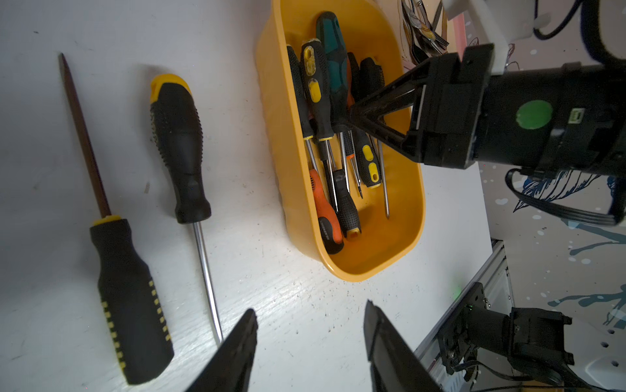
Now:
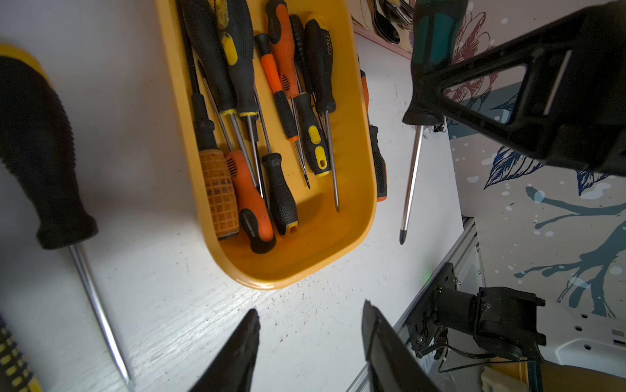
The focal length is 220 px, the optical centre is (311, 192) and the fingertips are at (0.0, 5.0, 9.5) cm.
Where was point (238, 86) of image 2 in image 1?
[319, 117]
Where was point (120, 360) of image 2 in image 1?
[217, 322]
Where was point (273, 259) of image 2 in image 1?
[343, 258]
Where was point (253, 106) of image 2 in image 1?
[330, 133]
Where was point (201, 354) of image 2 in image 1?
[268, 330]
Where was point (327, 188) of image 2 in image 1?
[377, 199]
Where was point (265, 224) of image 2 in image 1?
[337, 229]
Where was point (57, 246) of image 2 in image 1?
[187, 221]
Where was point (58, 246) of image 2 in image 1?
[188, 221]
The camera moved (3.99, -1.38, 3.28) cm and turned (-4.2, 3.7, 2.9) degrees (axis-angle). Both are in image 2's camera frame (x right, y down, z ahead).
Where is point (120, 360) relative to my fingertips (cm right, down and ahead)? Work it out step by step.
In image 1: (217, 322)
Lens distortion: small
With the camera's turn undone = (217, 322) rotated by (4.2, -3.7, -2.9) degrees = (210, 309)
Disparity in x = 210 − 120 = 90 px
Pixels from centre = 210 − 311 = -101 px
Depth = (focal length × move right − pixels from centre × move ahead) ÷ disparity = (220 × 3.99 − (-101) × 3.28) ÷ 90 = (877.8 − (-331.28)) ÷ 90 = 1209.08 ÷ 90 = 13.4 cm
Right of the camera ≈ -11.7 cm
Down from the camera ≈ 9.7 cm
Offset = (right, down, depth) − fingertips = (-11.7, 9.7, 13.4) − (0.0, 5.0, 9.5) = (-11.7, 4.7, 3.9) cm
Between the fingers? no
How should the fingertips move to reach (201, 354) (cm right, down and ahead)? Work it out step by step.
In image 1: (268, 330)
Lens distortion: small
With the camera's turn undone = (268, 330) rotated by (4.2, -3.7, -2.9) degrees = (262, 312)
Disparity in x = 262 − 201 = 61 px
Pixels from centre = 262 − 311 = -49 px
Depth = (focal length × move right − pixels from centre × move ahead) ÷ disparity = (220 × 3.99 − (-49) × 3.28) ÷ 61 = (877.8 − (-160.72)) ÷ 61 = 1038.52 ÷ 61 = 17.0 cm
Right of the camera ≈ -8.6 cm
Down from the camera ≈ 11.8 cm
Offset = (right, down, depth) − fingertips = (-8.6, 11.8, 17.0) − (0.0, 5.0, 9.5) = (-8.6, 6.8, 7.5) cm
Between the fingers? no
